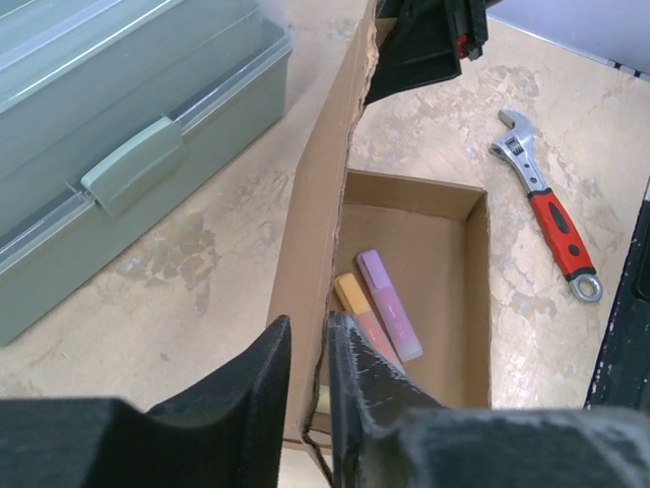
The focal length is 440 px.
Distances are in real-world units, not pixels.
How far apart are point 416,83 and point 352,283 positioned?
193 mm

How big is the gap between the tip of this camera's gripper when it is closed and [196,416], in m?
0.08

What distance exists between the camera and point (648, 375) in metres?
0.41

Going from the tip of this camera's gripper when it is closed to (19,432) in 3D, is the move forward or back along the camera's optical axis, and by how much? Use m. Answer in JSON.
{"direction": "back", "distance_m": 0.115}

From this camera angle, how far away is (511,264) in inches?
18.34

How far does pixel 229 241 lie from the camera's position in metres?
0.47

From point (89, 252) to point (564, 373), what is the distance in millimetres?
469

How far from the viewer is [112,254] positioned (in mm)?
445

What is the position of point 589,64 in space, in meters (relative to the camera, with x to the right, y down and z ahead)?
(0.376, -0.254, 0.604)

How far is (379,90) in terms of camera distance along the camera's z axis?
0.34 m

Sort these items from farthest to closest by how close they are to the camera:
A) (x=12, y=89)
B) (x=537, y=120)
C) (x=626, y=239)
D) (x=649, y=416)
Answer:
1. (x=537, y=120)
2. (x=626, y=239)
3. (x=649, y=416)
4. (x=12, y=89)

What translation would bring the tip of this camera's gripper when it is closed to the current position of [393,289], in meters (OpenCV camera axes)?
(0.072, 0.019, 0.285)

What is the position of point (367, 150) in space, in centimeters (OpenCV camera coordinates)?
(5.1, -11.2, 52.8)

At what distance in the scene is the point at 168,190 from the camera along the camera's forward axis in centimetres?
44.4

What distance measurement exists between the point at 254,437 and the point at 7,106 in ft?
1.06

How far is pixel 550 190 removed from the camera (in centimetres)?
49.0

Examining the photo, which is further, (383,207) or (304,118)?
(304,118)

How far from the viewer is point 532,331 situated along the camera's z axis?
1.422 ft

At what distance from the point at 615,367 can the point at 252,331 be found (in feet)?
1.18

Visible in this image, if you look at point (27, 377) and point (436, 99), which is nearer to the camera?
point (27, 377)

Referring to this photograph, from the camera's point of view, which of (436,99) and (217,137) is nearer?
(217,137)

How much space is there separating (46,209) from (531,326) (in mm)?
455

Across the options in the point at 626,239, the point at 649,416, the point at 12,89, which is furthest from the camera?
the point at 626,239

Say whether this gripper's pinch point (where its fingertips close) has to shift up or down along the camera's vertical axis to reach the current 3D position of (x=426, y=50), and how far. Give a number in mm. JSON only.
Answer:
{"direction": "up", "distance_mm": 169}

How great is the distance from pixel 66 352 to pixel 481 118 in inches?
21.17

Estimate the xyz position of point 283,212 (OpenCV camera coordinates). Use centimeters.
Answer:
(-4.5, -3.4, 48.8)

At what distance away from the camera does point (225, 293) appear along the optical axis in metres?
0.45
